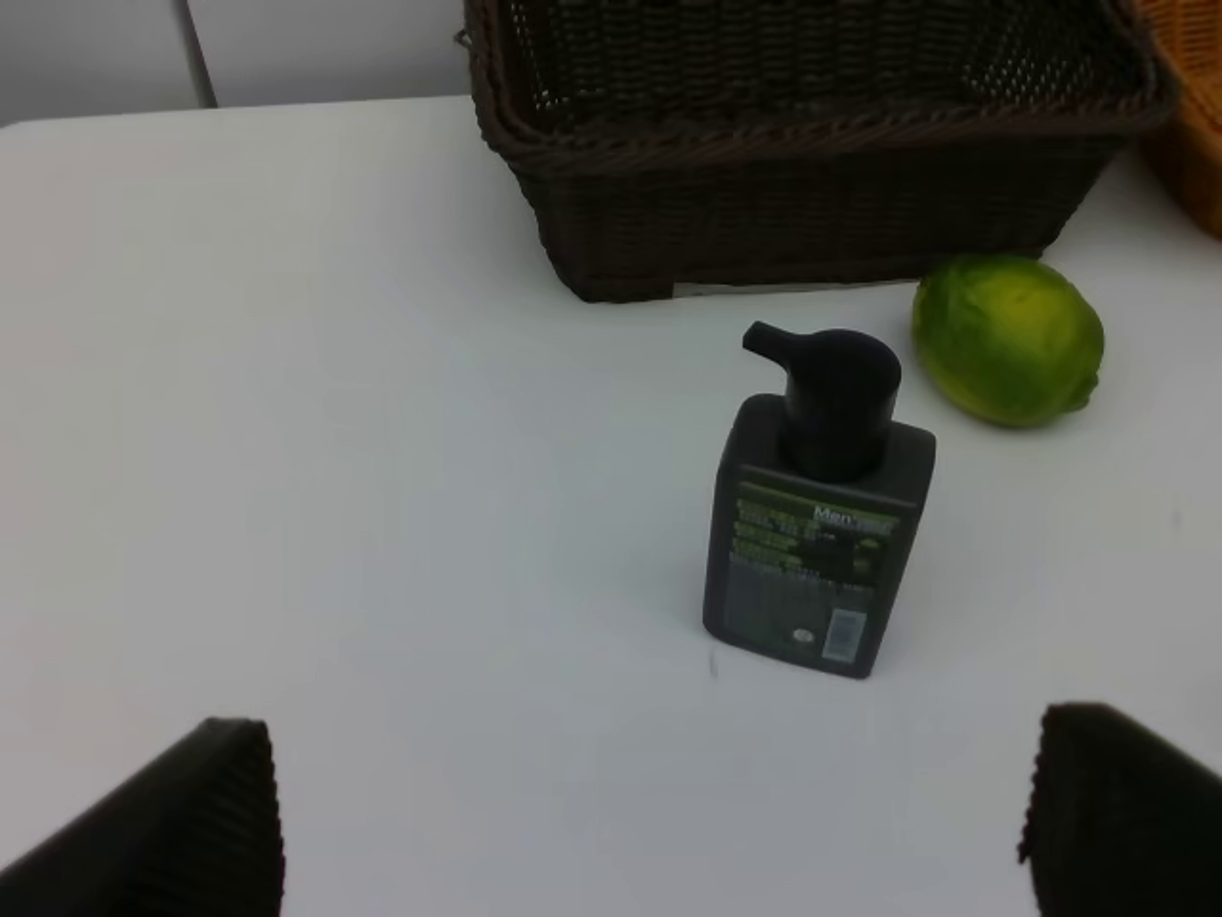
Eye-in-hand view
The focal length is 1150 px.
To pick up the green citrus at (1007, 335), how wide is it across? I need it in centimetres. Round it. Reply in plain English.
About 7 cm across.
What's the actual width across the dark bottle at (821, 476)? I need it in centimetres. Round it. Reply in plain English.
I'd say 6 cm.
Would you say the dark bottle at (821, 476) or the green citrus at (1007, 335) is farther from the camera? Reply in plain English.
The green citrus is farther.
